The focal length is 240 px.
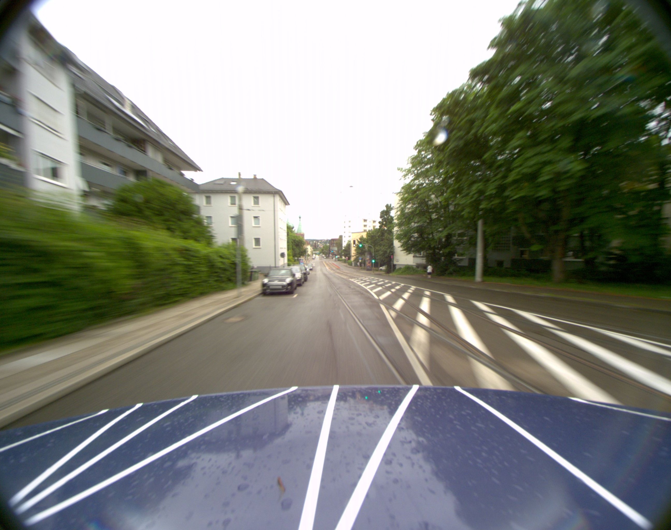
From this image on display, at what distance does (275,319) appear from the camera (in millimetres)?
7366

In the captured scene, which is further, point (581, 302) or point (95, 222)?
point (581, 302)

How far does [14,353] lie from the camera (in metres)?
4.26

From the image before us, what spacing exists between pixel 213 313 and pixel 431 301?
886 cm

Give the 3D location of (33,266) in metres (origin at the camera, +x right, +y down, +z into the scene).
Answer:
(-5.62, -0.02, 4.37)

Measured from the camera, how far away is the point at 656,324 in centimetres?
678

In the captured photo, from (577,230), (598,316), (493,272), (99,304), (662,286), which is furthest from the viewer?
(493,272)

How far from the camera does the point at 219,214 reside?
35.9 metres

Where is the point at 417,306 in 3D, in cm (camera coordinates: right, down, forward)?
(317, 154, 928)

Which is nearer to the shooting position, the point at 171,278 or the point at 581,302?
the point at 171,278

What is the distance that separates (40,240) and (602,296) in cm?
1961

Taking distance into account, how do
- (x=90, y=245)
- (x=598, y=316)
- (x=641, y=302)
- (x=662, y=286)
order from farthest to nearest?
(x=662, y=286)
(x=641, y=302)
(x=598, y=316)
(x=90, y=245)

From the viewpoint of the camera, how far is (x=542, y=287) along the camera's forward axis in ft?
47.9

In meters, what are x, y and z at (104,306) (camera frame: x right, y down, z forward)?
(-5.84, 0.97, 5.93)

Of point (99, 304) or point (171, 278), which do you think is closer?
point (99, 304)

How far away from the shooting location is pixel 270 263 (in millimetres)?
37232

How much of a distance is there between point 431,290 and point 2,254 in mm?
16447

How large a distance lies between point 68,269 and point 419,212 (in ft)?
84.2

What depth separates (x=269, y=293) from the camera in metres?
12.2

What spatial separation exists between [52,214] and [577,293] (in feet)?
64.5

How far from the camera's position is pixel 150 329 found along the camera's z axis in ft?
19.7

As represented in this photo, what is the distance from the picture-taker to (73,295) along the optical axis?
16.4 ft

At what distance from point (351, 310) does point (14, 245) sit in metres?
7.81
